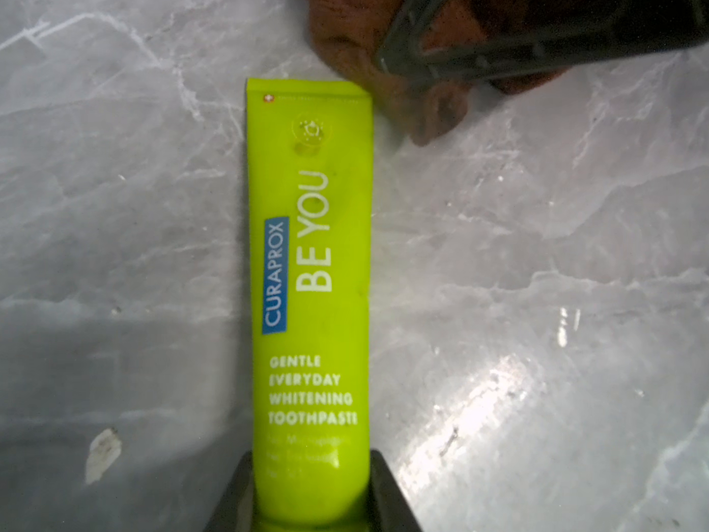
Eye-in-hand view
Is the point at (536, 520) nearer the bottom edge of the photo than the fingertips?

yes

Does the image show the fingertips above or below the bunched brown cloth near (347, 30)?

below

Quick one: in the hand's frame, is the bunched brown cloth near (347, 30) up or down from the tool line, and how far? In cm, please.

up 10.4 cm

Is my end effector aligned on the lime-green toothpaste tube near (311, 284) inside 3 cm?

no

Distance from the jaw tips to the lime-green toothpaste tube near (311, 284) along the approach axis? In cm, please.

approximately 1.8 cm

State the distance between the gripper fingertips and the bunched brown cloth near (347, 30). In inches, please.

approximately 5.0 in

